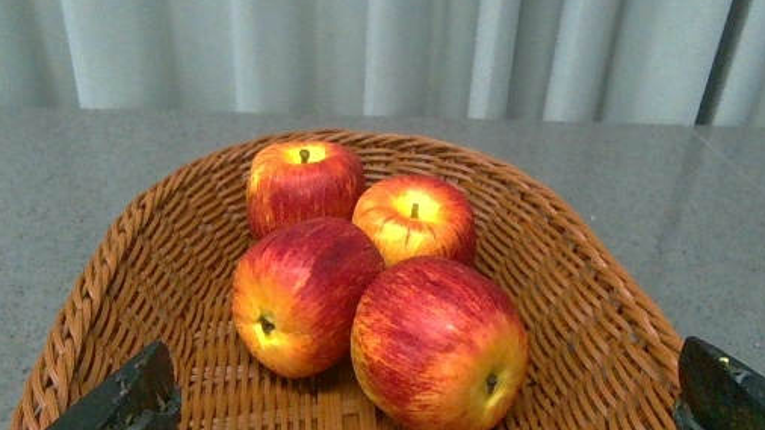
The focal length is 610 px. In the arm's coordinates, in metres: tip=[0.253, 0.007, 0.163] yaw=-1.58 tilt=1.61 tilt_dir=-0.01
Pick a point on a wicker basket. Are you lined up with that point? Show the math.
Wicker basket: at (588, 303)
Where the gripper would land if it went straight down: below the image
Gap right in the image ≈ 0.099 m
Gap up in the image ≈ 0.146 m
Image right, in the arm's axes = (cos(yaw), sin(yaw)) = (cos(-1.58), sin(-1.58)) = (-0.009, -1.000)
Image up, in the arm's axes = (-sin(yaw), cos(yaw)) = (1.000, -0.009)
Move = gap right × image right + gap up × image up = 0.099 × (-0.009, -1.000) + 0.146 × (1.000, -0.009) = (0.145, -0.100) m
Target = tip + move = (0.253, 0.007) + (0.145, -0.100) = (0.398, -0.093) m
Length of the move = √(0.145² + (-0.100)²) = 0.176 m
Lined up (within 0.02 m)? 0.176 ≥ 0.02, so no
